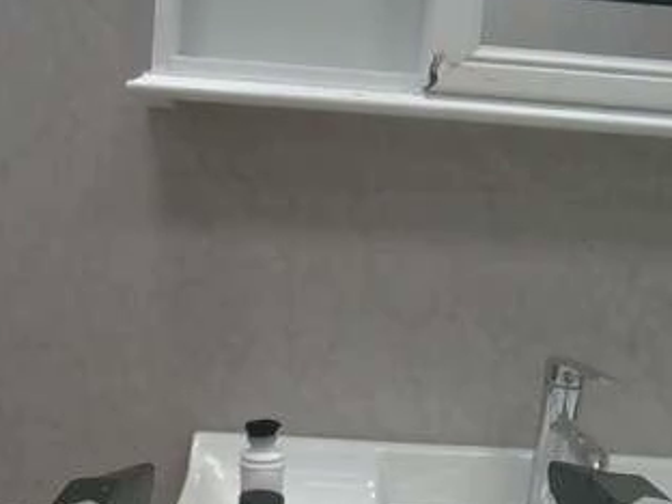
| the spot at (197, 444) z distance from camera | 37.0 inches |
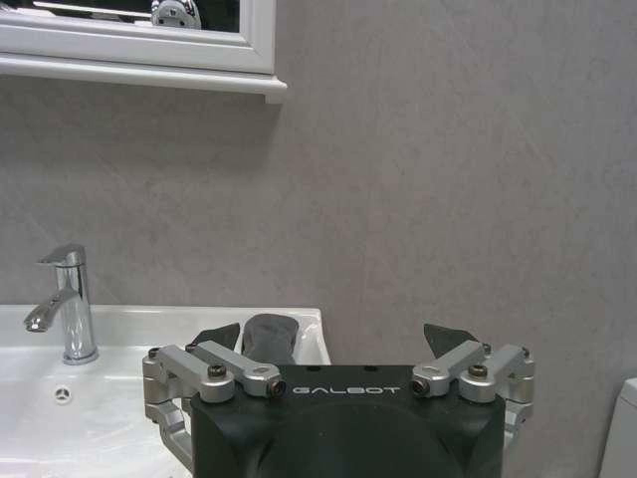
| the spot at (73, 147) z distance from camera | 24.8 inches |
